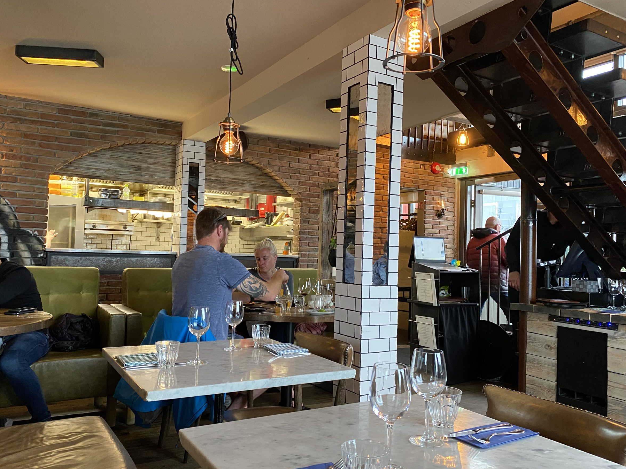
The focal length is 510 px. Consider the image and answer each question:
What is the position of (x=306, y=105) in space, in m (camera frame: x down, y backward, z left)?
(-1.54, -6.15, 0.08)

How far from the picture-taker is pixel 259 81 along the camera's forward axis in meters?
5.28

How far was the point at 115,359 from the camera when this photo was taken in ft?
6.85

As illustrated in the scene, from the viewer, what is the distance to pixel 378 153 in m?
3.67

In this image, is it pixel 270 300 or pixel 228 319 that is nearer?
pixel 228 319

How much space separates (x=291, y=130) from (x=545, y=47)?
4.48 metres

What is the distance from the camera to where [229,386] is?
5.78 feet

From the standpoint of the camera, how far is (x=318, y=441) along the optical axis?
1.28 metres

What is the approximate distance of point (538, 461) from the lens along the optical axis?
1222 mm

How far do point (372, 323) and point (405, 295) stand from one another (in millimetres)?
5346

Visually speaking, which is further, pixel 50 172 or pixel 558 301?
pixel 50 172

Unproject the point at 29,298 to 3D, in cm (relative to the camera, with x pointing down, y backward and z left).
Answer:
(44, -349, 196)

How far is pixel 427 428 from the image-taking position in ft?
4.38

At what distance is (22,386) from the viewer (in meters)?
3.11

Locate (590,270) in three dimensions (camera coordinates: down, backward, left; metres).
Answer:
(0.35, -4.98, -2.68)

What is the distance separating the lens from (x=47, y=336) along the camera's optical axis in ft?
11.8

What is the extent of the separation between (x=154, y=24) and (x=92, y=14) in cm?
48

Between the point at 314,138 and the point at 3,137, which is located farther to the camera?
the point at 314,138

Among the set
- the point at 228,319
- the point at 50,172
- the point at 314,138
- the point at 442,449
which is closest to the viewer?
the point at 442,449

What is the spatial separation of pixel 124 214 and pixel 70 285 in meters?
5.36

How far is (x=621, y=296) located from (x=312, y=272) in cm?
295

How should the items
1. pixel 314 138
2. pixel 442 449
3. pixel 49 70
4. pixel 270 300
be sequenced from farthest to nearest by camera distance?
pixel 314 138 > pixel 49 70 > pixel 270 300 > pixel 442 449

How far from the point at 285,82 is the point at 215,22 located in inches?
35.3
